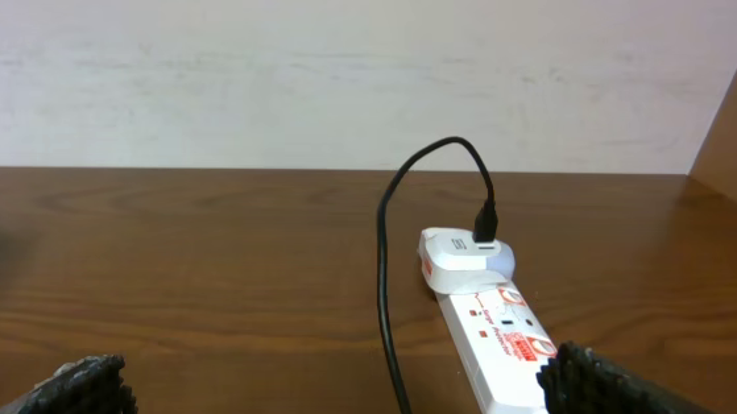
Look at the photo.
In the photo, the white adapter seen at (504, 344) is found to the right of the gripper.
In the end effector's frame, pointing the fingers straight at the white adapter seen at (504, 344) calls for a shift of 0.13 meters to the right and 0.12 meters down.
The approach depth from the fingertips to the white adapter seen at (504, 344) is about 0.17 meters.
